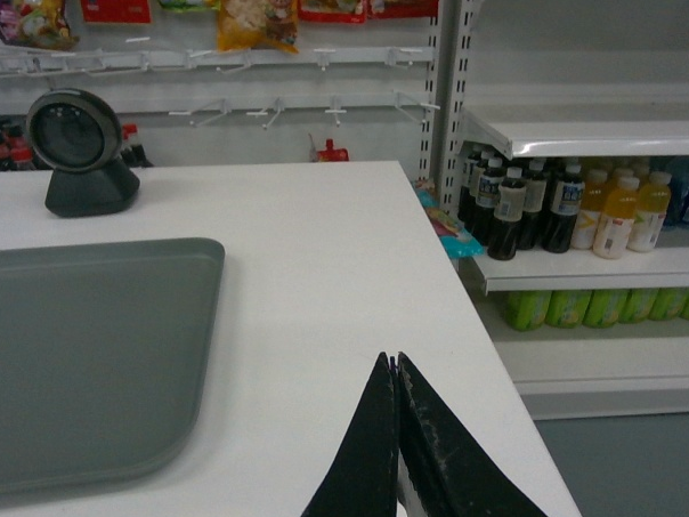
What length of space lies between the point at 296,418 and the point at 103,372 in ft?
0.464

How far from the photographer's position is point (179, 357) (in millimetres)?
324

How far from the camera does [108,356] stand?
1.069 ft

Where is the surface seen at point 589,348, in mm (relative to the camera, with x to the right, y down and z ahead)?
(650, 240, 1197)

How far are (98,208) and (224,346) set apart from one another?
316 mm

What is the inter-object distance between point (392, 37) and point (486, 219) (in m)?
0.488

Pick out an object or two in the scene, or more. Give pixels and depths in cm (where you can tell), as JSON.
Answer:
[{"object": "checkout", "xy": [350, 257], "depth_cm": 45.9}, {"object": "silver tray", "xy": [78, 360]}]

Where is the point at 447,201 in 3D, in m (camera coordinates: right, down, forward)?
(0.292, -0.162, 1.290)

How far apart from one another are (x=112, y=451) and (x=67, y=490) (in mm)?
27

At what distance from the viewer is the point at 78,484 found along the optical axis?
0.236 metres

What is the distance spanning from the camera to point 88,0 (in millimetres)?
979

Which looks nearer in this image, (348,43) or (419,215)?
(419,215)

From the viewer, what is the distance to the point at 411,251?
470 millimetres

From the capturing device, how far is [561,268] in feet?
3.411

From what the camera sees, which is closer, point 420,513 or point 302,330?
point 420,513

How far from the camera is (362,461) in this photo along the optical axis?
69 mm

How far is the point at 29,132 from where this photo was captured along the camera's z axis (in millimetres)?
506

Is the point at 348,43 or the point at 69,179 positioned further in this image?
the point at 348,43
